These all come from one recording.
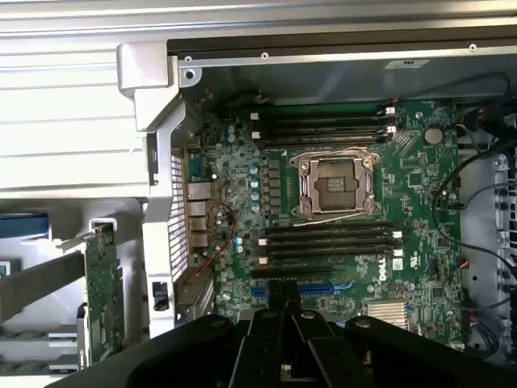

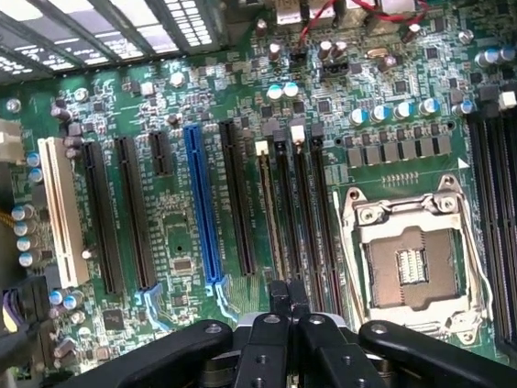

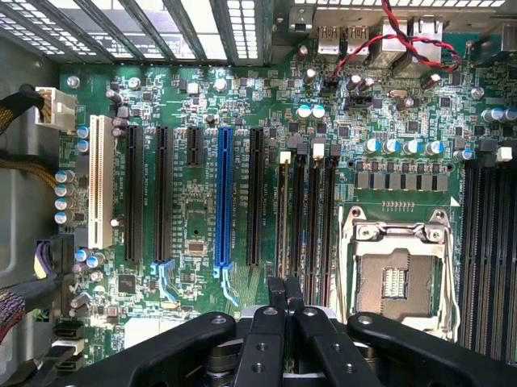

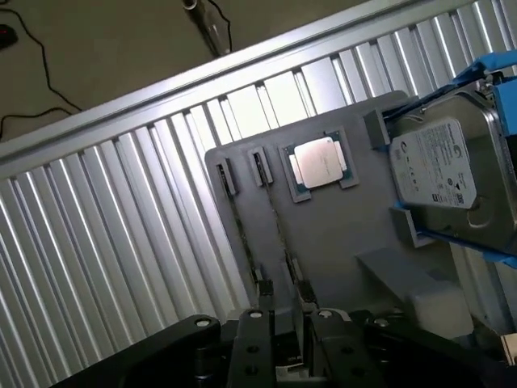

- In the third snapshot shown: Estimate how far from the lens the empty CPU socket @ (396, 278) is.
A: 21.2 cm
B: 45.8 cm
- A
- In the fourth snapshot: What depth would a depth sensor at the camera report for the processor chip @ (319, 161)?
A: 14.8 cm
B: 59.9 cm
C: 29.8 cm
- C
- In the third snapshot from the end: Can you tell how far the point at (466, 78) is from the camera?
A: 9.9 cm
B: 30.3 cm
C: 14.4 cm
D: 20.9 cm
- D
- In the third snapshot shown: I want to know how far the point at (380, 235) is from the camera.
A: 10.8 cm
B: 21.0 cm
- B
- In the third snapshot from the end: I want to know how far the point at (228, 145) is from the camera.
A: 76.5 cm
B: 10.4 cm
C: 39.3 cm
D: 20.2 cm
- D
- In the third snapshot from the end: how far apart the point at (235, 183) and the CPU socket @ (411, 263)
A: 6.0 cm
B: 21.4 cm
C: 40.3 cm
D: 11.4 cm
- D
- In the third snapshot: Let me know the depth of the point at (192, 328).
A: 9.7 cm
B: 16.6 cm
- A
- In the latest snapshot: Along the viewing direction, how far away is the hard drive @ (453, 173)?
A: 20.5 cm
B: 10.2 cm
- A
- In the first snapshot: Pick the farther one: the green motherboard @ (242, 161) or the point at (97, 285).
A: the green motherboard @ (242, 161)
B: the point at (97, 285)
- A
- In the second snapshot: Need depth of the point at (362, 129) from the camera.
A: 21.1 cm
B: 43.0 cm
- A
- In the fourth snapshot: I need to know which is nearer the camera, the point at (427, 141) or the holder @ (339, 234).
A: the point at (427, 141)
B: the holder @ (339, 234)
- A
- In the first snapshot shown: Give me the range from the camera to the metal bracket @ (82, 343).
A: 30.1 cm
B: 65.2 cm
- A
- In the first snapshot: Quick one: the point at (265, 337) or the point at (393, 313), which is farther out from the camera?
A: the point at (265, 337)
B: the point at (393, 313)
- B
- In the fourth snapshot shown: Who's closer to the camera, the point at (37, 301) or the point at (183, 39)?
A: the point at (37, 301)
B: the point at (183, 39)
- A
